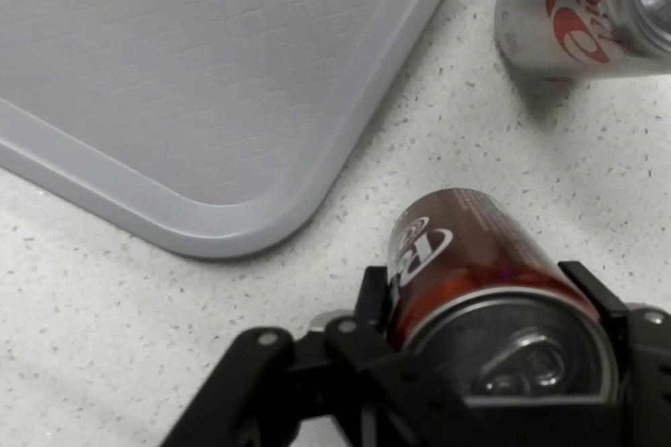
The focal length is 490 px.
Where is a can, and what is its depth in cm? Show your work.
Location: (493, 318)
Opposite edges: (391, 290), (583, 294)
Span in the image = sqrt((583 - 391)**2 + (294 - 290)**2) = 192 px
True span ~ 5.4 cm
Distance = focal length * true span / span in the image = 490 * 5.4 / 192 = 13.8 cm
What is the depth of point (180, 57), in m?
0.209
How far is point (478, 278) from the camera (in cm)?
12.9
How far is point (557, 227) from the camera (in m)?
0.245
